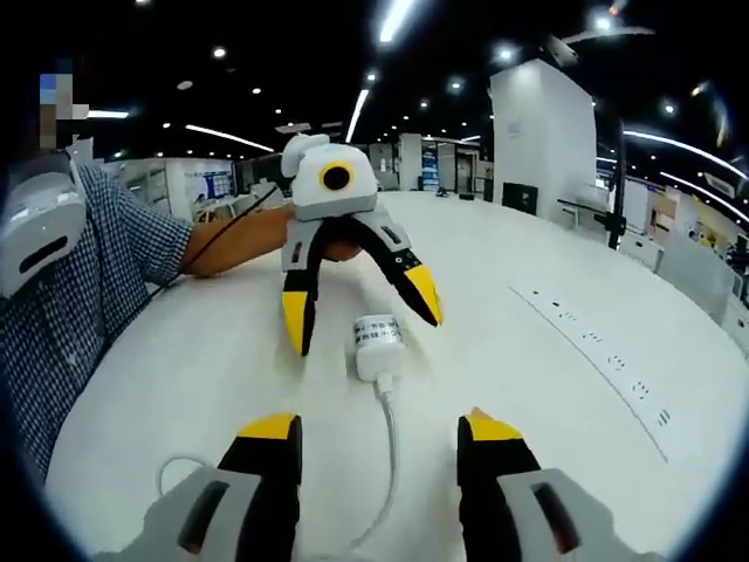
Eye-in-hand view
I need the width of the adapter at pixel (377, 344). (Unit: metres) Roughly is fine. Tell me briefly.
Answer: The adapter at pixel (377, 344) is roughly 0.03 metres across.
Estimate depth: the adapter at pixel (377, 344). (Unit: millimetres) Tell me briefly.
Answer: Relative to the camera, the adapter at pixel (377, 344) sits at a depth of 164 millimetres.
